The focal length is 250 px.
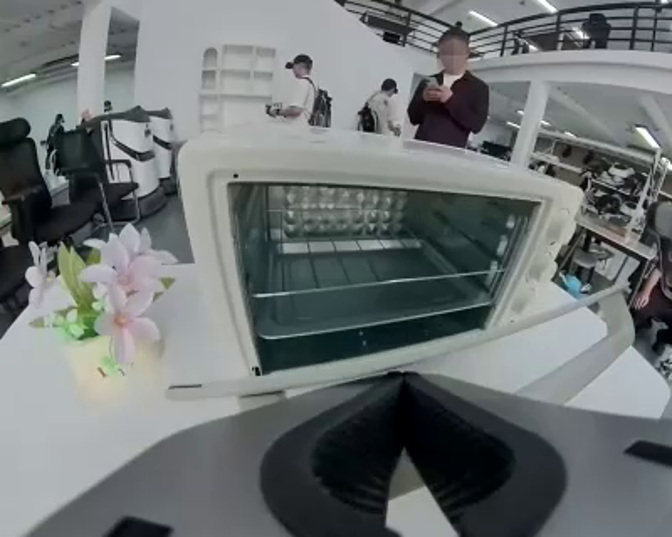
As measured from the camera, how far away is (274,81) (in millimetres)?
2788

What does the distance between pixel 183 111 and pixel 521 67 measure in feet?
15.997

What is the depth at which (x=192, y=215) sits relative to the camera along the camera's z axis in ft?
0.505

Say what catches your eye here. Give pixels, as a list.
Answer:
- table (212, 438)

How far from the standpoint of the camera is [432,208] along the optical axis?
42.9 centimetres

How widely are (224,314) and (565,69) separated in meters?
4.351

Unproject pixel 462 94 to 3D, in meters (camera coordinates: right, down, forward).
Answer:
(0.703, -1.039, 1.163)

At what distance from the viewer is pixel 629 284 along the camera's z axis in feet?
5.566

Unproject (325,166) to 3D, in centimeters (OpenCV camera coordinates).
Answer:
(-0.9, -6.4, 15.5)

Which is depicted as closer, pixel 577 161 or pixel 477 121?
pixel 477 121

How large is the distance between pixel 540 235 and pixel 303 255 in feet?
1.111

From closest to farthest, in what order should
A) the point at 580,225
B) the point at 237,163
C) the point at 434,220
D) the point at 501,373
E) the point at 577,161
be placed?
1. the point at 237,163
2. the point at 501,373
3. the point at 434,220
4. the point at 580,225
5. the point at 577,161

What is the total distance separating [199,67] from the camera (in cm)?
250.1

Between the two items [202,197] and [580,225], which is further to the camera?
[580,225]

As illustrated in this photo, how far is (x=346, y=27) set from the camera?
255.6 centimetres

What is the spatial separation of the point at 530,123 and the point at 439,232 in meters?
4.032

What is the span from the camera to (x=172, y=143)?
2.795 m

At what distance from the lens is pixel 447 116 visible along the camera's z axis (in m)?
1.271
